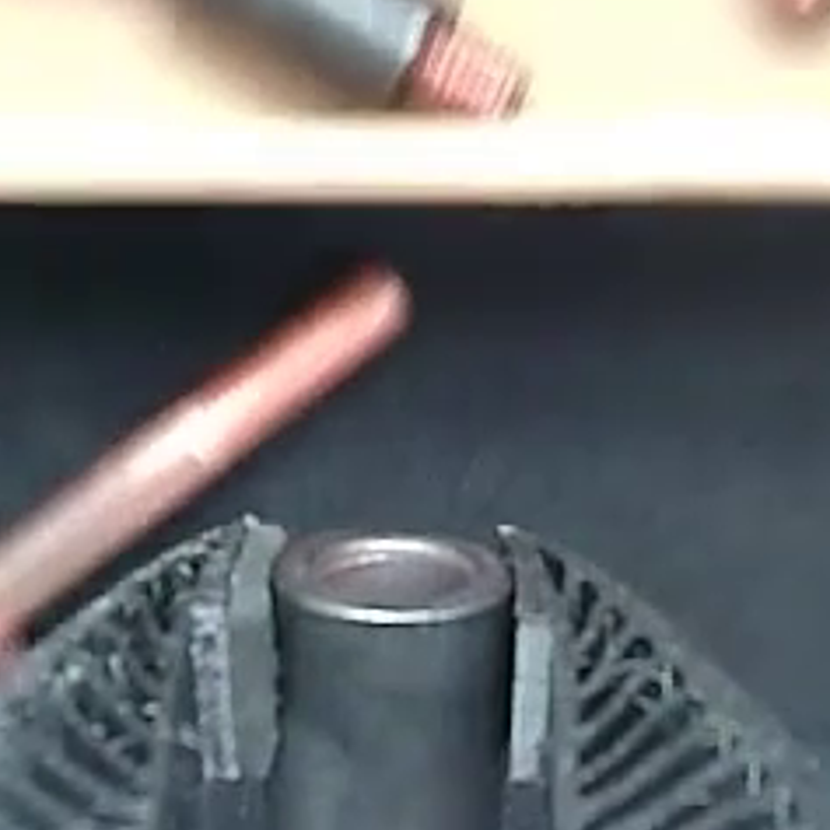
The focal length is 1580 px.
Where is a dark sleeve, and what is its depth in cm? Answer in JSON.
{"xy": [386, 775], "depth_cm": 12.3}
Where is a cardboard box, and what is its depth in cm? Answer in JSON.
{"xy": [358, 159], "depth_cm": 16.6}
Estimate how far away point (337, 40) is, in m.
0.191
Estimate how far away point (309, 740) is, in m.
0.124
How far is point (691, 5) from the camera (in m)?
0.198
